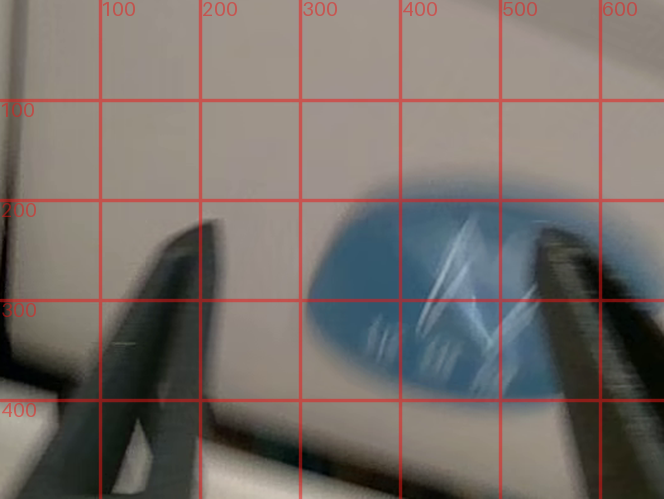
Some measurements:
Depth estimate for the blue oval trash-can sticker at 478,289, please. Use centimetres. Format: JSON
{"estimate_cm": 23.1}
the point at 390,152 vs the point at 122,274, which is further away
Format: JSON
{"estimate": "point at 122,274"}
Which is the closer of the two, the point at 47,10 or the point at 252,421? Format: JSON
{"estimate": "point at 47,10"}
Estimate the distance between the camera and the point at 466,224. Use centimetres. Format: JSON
{"estimate_cm": 21.6}
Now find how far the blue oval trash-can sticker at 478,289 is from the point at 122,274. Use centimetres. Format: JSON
{"estimate_cm": 10.1}
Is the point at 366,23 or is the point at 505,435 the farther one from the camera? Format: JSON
{"estimate": "point at 505,435"}
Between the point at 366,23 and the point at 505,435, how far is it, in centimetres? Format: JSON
{"estimate_cm": 15.4}
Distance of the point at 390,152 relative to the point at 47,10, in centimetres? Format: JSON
{"estimate_cm": 8.5}
